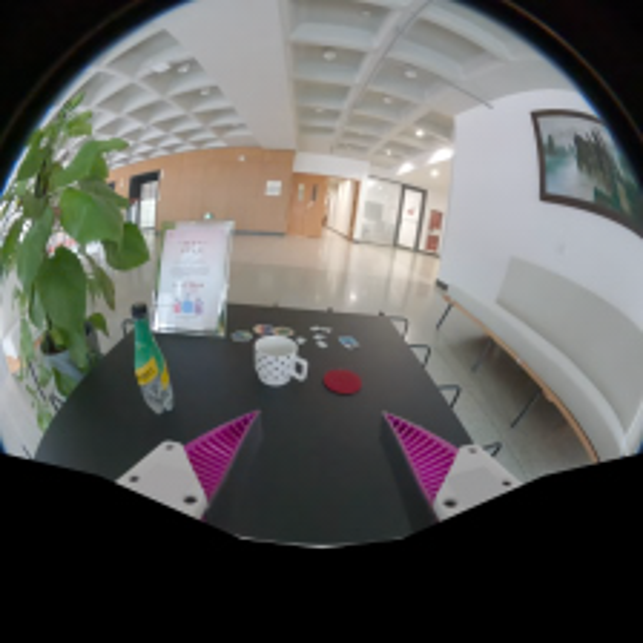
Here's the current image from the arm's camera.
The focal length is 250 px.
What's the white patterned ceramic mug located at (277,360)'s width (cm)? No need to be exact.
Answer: 10
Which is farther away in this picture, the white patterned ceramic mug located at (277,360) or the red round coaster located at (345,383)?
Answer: red round coaster
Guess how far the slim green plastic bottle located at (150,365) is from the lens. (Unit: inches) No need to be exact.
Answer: 13
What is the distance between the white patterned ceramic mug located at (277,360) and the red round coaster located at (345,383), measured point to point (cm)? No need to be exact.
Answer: 17
